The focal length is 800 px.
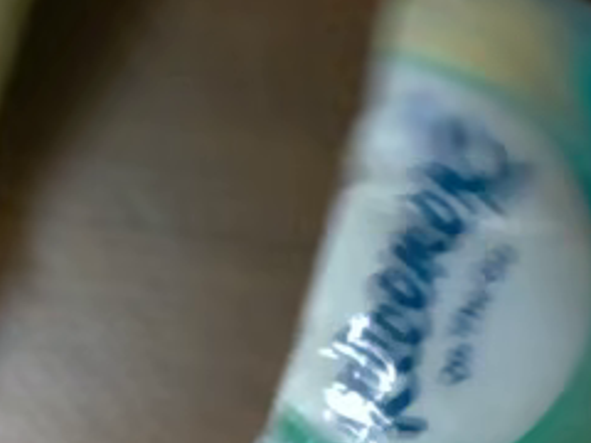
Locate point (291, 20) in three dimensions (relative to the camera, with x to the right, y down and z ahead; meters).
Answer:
(0.000, -0.024, 0.099)

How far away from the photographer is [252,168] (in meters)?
0.11

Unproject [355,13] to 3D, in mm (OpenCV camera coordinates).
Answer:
(7, -24, 95)

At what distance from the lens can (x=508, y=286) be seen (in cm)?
7.1

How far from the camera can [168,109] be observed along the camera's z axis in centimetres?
10.8

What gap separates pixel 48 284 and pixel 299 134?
4.4 centimetres

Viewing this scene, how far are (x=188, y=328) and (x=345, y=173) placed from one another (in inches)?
1.30

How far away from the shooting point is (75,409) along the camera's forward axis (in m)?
0.13

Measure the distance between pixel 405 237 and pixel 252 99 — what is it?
0.119ft

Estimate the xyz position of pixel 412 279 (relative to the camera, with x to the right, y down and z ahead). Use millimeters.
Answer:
(11, 5, 74)

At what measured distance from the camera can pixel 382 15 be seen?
94mm

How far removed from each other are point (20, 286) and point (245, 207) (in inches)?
1.46

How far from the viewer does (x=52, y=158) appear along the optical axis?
0.380 feet

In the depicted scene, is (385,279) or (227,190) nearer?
(385,279)

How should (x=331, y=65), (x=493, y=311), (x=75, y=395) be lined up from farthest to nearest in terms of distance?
(x=75, y=395) → (x=331, y=65) → (x=493, y=311)

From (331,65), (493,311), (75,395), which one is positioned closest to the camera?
(493,311)

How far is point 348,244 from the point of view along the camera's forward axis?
79 mm

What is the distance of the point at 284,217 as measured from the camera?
0.11 meters

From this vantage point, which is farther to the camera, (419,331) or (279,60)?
(279,60)

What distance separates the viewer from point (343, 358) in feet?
0.26

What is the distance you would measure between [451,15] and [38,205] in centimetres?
6.9

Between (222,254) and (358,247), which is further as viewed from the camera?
(222,254)
